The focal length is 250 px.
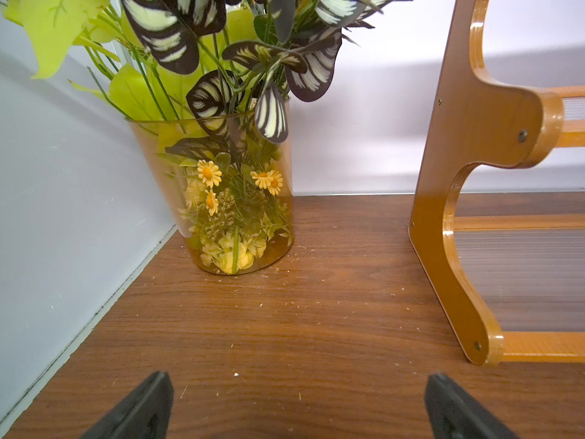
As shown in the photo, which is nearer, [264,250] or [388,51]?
[264,250]

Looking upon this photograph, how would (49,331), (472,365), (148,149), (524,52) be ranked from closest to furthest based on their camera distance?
(472,365) < (148,149) < (49,331) < (524,52)

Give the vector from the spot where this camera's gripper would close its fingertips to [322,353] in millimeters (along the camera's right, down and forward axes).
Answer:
(22, 55, 119)

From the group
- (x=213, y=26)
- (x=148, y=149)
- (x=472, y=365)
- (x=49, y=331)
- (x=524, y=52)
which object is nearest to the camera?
(x=213, y=26)

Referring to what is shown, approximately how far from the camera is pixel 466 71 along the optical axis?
0.191 metres

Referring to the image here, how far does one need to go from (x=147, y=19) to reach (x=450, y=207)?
0.837ft

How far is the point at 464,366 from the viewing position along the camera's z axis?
18.7 cm

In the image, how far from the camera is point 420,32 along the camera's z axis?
36.8 cm

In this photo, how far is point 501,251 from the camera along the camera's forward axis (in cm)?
27.7

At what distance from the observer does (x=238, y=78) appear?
0.207m

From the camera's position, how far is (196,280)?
30.5 centimetres

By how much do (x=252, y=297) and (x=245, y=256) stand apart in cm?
4.7

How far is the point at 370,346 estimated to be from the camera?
0.210 meters

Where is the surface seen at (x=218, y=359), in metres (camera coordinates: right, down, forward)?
(-0.066, 0.118, 0.217)

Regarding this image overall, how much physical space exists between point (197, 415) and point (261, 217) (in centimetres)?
17.8

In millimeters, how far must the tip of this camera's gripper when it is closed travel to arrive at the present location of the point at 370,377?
131

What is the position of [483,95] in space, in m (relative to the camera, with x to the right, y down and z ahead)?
(0.135, -0.081, 0.171)

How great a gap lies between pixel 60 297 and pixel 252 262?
21.0cm

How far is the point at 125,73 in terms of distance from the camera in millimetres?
210

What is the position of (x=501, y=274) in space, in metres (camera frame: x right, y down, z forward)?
(0.225, 0.056, 0.248)

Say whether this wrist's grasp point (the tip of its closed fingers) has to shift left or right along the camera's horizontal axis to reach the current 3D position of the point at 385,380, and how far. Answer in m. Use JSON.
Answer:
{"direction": "right", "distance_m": 0.069}

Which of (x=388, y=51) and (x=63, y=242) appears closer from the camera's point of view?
(x=63, y=242)

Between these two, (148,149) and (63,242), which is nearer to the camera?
(148,149)

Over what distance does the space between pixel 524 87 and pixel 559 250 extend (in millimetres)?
246

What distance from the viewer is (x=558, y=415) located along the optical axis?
15.3 centimetres

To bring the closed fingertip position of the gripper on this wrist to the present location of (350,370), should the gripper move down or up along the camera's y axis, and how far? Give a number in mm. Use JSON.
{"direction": "down", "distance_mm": 62}

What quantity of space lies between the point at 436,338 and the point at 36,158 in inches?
16.81
